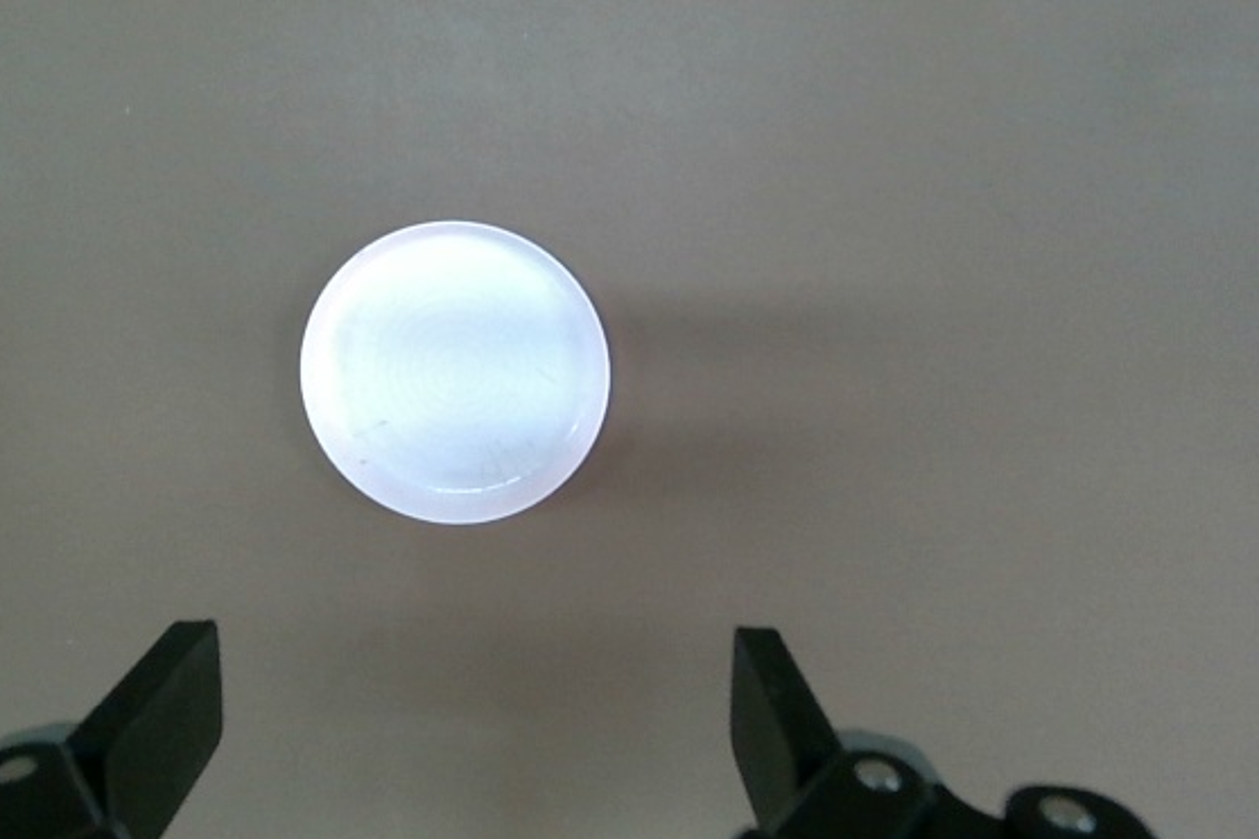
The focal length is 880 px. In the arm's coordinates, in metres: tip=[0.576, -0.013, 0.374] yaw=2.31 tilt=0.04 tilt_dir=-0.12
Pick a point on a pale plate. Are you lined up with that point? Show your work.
Pale plate: pixel (457, 369)
Spot straight below the gripper: (535, 341)
Error right in the picture ≈ -0.048 m
Error up in the picture ≈ -0.017 m
Picture right, in the arm's axes = (cos(yaw), sin(yaw)) = (cos(2.31), sin(2.31)) = (-0.674, 0.739)
Picture up, in the arm's axes = (-sin(yaw), cos(yaw)) = (-0.739, -0.674)
Move = error right * picture right + error up * picture up = -0.048 * (-0.674, 0.739) + (-0.017) * (-0.739, -0.674) = (0.045, -0.024) m
Goal = tip + move = (0.576, -0.013) + (0.045, -0.024) = (0.621, -0.037) m
Distance to move = sqrt(0.045^2 + (-0.024)^2) = 0.051 m
Lined up (within 0.02 m)? 0.051 >= 0.02, so no
